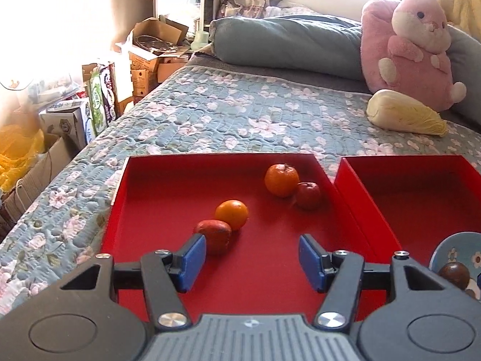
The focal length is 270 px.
Prompt: Which side of the napa cabbage, left or right from the camera's view, is farther from the orange fruit @ (232, 214) for a hand to reach in?
Response: Right.

Prompt: Someone faces the lens and wants the pink plush toy. Starting from the small red fruit @ (309, 196), which way should they reach, their right or left?
Response: Left.

Prompt: In a re-render with exponential distance fog, which would show stronger contrast, the napa cabbage or the small red fruit @ (309, 196)?
Response: The small red fruit.

Prompt: Sweeping your eyes left to right across the picture, which one do you see second, the orange fruit @ (232, 214) or the napa cabbage?
Response: The napa cabbage.

Prompt: To fix the centring error on the pink plush toy, should the camera be rotated left or right?
Response: Right.

Prompt: A gripper starting at the camera moves straight at a fixed speed. Which of the pink plush toy or the orange fruit @ (232, 214) takes more time to reach?
Response: The pink plush toy.

